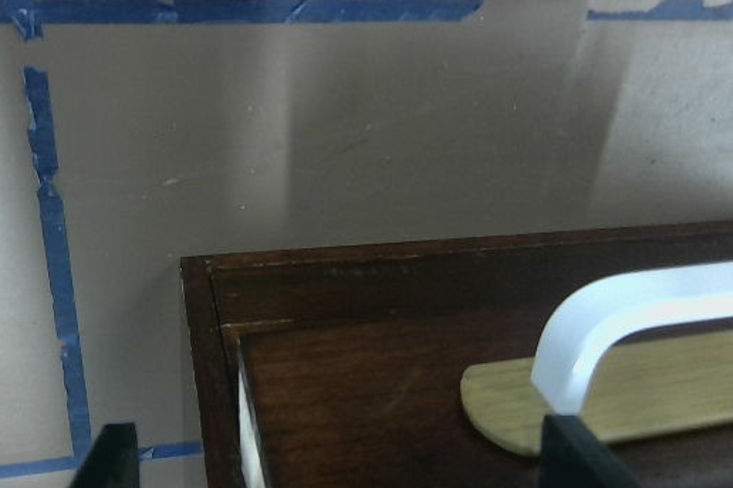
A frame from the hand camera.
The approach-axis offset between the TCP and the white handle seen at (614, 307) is 0.031 m.
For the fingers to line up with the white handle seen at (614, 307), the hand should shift 0.082 m right.
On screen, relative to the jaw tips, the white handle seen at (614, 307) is higher.
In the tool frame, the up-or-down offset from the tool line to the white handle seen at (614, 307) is 0.024 m up.
